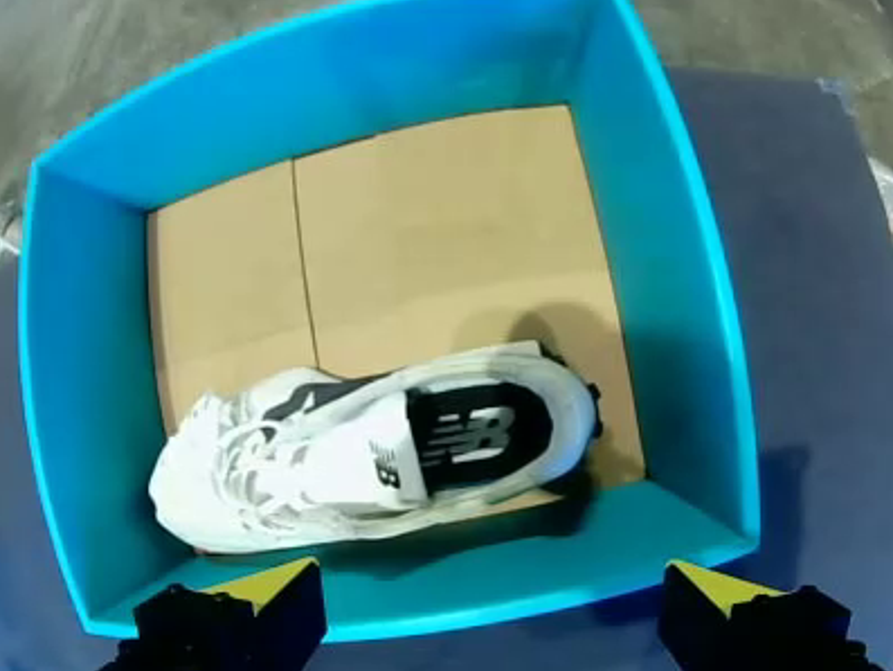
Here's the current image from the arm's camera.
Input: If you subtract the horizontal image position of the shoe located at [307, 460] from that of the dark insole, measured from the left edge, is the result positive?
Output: yes
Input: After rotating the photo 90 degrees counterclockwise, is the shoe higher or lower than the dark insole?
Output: lower
